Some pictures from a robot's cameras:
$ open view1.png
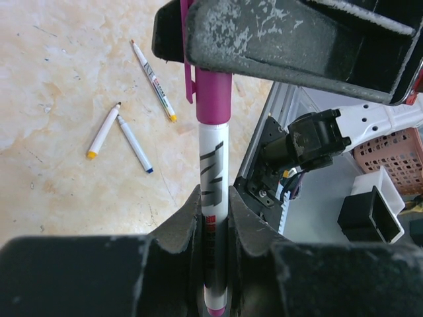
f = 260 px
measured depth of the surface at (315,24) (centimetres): 7.8
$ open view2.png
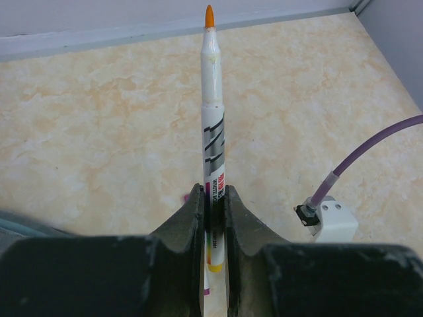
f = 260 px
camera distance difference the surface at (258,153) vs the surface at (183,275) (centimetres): 40.2
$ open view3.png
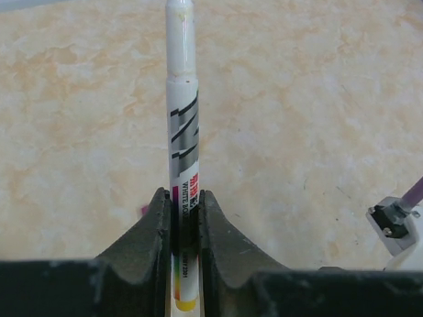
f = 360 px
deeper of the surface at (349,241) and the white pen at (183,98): surface at (349,241)
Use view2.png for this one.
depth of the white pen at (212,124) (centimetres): 10.8
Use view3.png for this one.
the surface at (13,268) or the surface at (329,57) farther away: surface at (329,57)
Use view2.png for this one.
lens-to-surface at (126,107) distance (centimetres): 41.5
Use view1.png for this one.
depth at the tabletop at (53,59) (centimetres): 30.1
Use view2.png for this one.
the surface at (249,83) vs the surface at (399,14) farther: surface at (399,14)
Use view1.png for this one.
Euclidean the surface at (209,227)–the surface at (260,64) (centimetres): 6.2
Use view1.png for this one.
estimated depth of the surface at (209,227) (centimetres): 10.1
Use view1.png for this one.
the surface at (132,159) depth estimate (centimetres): 32.9
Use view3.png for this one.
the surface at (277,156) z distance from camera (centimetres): 46.6
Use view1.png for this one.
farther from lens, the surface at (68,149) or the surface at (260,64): surface at (68,149)
